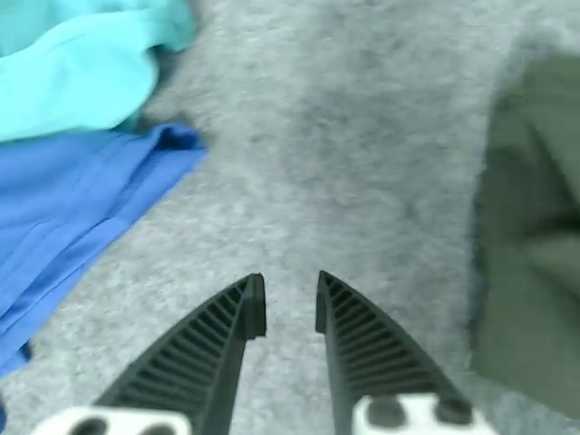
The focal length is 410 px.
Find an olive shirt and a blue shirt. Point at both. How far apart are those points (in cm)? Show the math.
Olive shirt: at (535, 227), depth ≈ 18.8 cm
Blue shirt: at (63, 218), depth ≈ 17.6 cm
Offset across the image ≈ 20.9 cm
Depth offset = 18.8 − 17.6 = 1.2 cm
Straight-line distance = √(offset across the image² + depth offset²) = √(20.9² + 1.2²) = 20.9 cm
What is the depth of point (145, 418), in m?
0.07
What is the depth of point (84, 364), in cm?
20.8
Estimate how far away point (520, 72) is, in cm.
19.3
